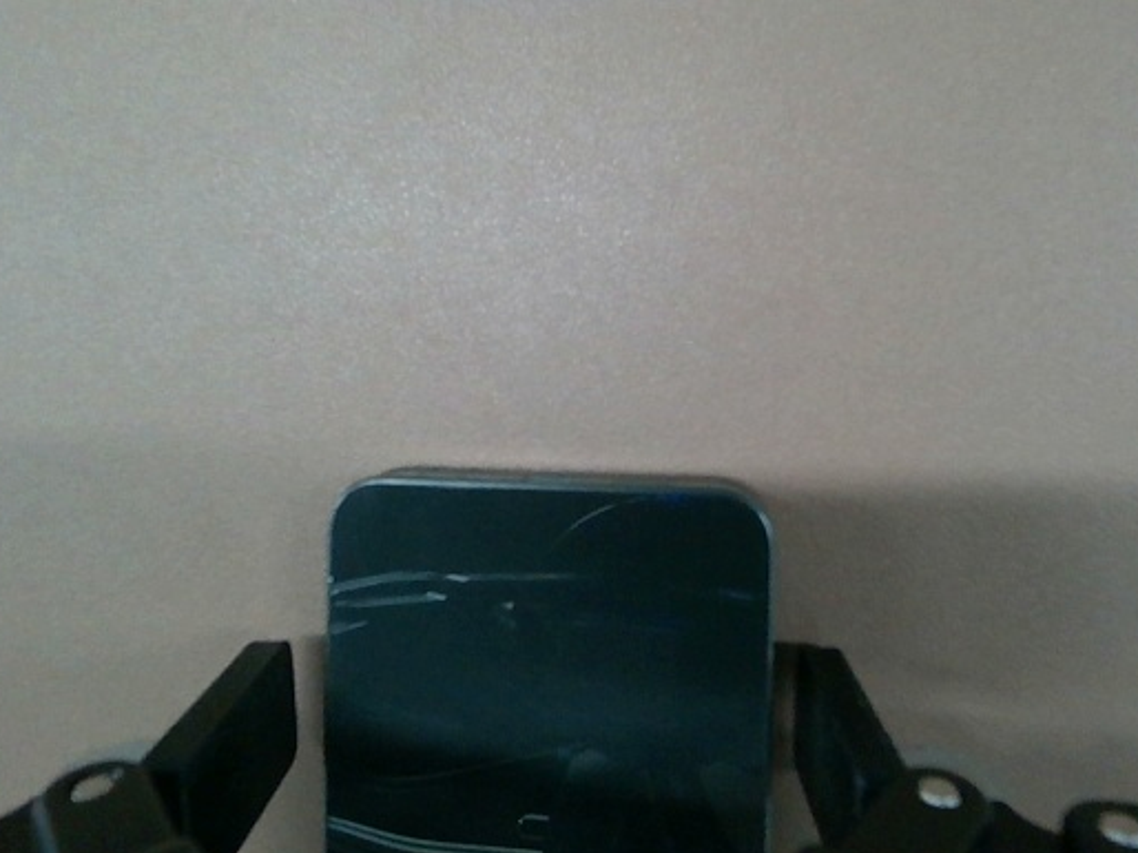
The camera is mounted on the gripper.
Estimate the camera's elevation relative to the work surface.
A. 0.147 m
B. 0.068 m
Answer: A
